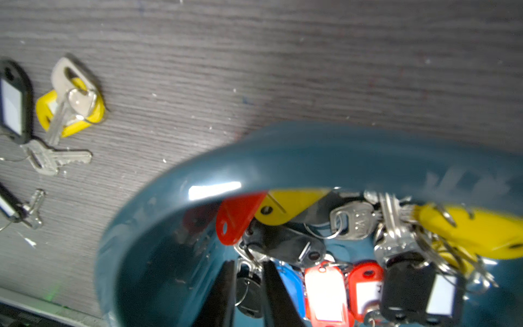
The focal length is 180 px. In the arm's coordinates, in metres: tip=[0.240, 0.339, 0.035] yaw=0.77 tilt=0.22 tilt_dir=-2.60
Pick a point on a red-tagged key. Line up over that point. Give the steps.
Red-tagged key: pixel (365, 276)
Going straight down, the gripper lands at: (257, 254)
Offset right in the image ≈ 0.062 m
Offset up in the image ≈ -0.013 m
Image right, in the arm's axes = (cos(yaw), sin(yaw)) = (cos(0.77), sin(0.77)) = (0.718, 0.696)
Image up, in the arm's axes = (-sin(yaw), cos(yaw)) = (-0.696, 0.718)
Move = offset right · image right + offset up · image up = 0.062 · (0.718, 0.696) + (-0.013) · (-0.696, 0.718) = (0.054, 0.034) m
New position = tip + move = (0.240, 0.339) + (0.054, 0.034) = (0.294, 0.373) m
Distance to move = √(0.054² + 0.034²) = 0.064 m
Already lined up (within 0.02 m)? 0.064 ≥ 0.02, so no
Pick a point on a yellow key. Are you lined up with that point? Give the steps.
Yellow key: pixel (284, 203)
Going straight down, the gripper lands at: (257, 254)
Offset right in the image ≈ 0.013 m
Offset up in the image ≈ 0.036 m
Image right, in the arm's axes = (cos(yaw), sin(yaw)) = (cos(0.77), sin(0.77)) = (0.718, 0.696)
Image up, in the arm's axes = (-sin(yaw), cos(yaw)) = (-0.696, 0.718)
Move = offset right · image right + offset up · image up = 0.013 · (0.718, 0.696) + 0.036 · (-0.696, 0.718) = (-0.016, 0.035) m
New position = tip + move = (0.240, 0.339) + (-0.016, 0.035) = (0.224, 0.374) m
Distance to move = √((-0.016)² + 0.035²) = 0.038 m
Lined up (within 0.02 m)? 0.038 ≥ 0.02, so no
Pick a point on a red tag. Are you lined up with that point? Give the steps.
Red tag: pixel (331, 314)
Going straight down, the gripper lands at: (257, 254)
Offset right in the image ≈ 0.048 m
Offset up in the image ≈ -0.045 m
Image right, in the arm's axes = (cos(yaw), sin(yaw)) = (cos(0.77), sin(0.77)) = (0.718, 0.696)
Image up, in the arm's axes = (-sin(yaw), cos(yaw)) = (-0.696, 0.718)
Move = offset right · image right + offset up · image up = 0.048 · (0.718, 0.696) + (-0.045) · (-0.696, 0.718) = (0.066, 0.001) m
New position = tip + move = (0.240, 0.339) + (0.066, 0.001) = (0.306, 0.340) m
Distance to move = √(0.066² + 0.001²) = 0.066 m
Lined up (within 0.02 m)? 0.066 ≥ 0.02, so no
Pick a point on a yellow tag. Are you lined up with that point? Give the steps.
Yellow tag: pixel (46, 102)
Going straight down, the gripper lands at: (257, 254)
Offset right in the image ≈ -0.126 m
Offset up in the image ≈ 0.072 m
Image right, in the arm's axes = (cos(yaw), sin(yaw)) = (cos(0.77), sin(0.77)) = (0.718, 0.696)
Image up, in the arm's axes = (-sin(yaw), cos(yaw)) = (-0.696, 0.718)
Move = offset right · image right + offset up · image up = -0.126 · (0.718, 0.696) + 0.072 · (-0.696, 0.718) = (-0.141, -0.036) m
New position = tip + move = (0.240, 0.339) + (-0.141, -0.036) = (0.099, 0.303) m
Distance to move = √((-0.141)² + (-0.036)²) = 0.146 m
Lined up (within 0.02 m)? 0.146 ≥ 0.02, so no
